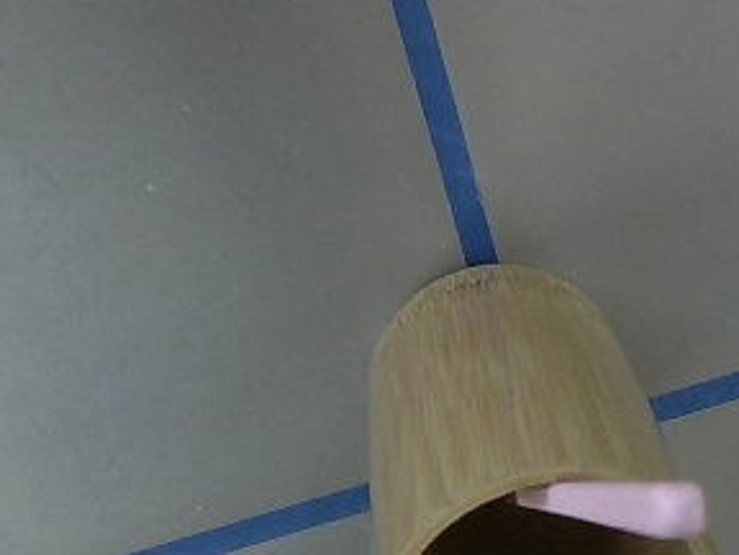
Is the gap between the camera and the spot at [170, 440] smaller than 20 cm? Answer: No
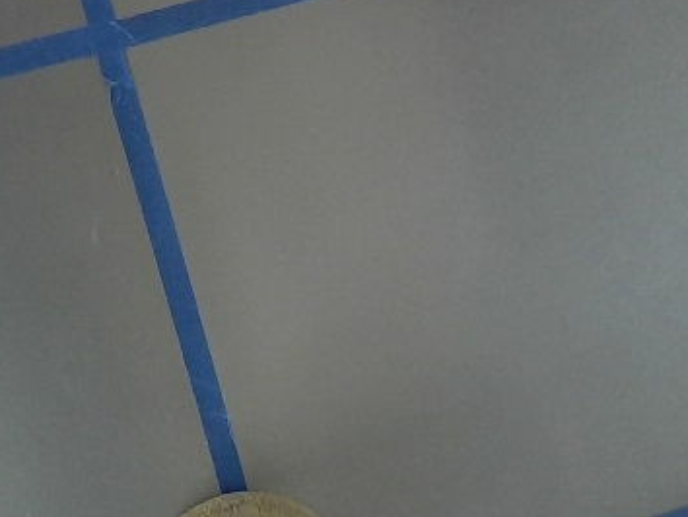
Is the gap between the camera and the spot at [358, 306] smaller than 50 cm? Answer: Yes
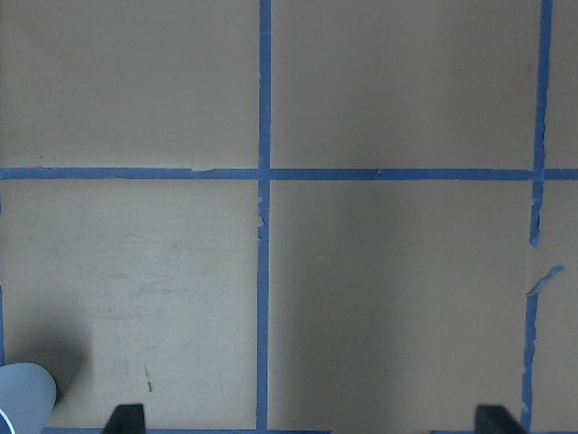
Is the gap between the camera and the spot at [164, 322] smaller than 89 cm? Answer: Yes
